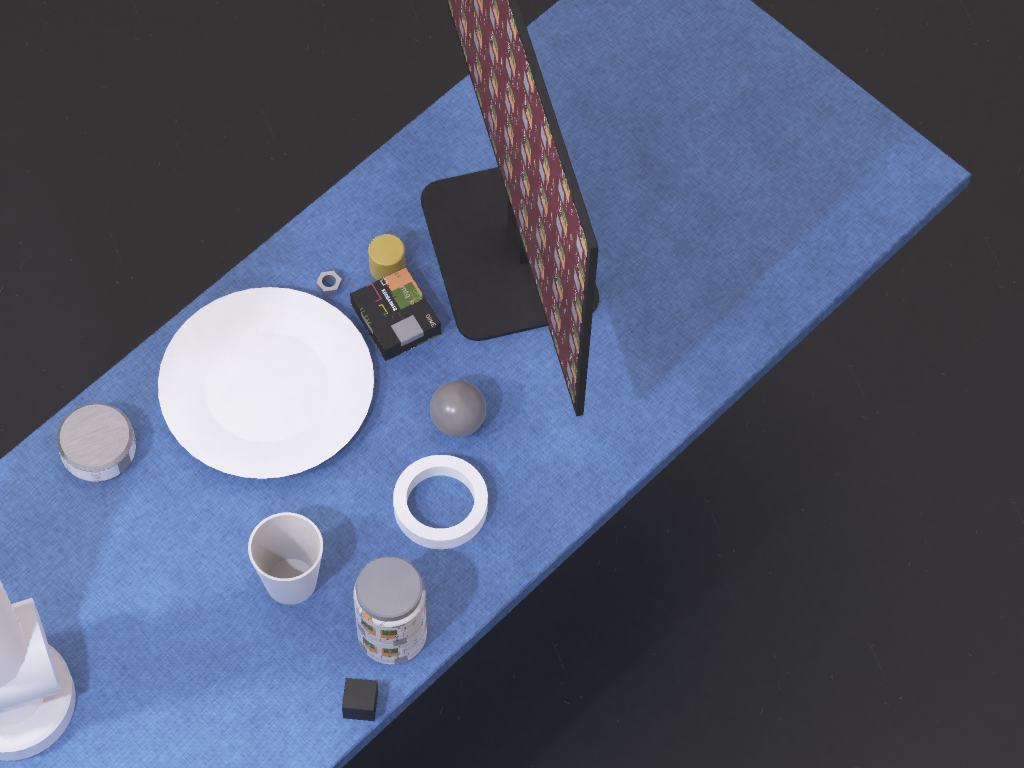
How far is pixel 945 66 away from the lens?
3.832 meters

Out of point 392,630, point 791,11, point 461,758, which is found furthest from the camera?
point 791,11

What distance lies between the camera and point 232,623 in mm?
2736

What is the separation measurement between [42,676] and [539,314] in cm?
72.6

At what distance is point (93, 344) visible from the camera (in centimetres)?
358.8

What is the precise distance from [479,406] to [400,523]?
0.158 metres

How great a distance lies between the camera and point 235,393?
2.861 m

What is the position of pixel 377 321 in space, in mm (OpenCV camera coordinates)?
(-154, -72, 2880)

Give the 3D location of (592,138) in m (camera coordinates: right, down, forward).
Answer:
(0.097, -0.296, 3.031)

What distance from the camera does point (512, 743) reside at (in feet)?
10.904

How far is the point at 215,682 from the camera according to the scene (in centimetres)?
270.5

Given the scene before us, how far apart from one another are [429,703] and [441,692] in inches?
0.87

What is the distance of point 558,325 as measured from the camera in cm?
269.4

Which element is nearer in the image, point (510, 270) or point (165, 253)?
point (510, 270)

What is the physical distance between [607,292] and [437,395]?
260mm

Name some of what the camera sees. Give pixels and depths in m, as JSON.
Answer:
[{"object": "nut", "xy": [329, 277], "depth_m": 2.929}]

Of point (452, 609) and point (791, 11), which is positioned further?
point (791, 11)

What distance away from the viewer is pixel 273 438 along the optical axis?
283.5 centimetres
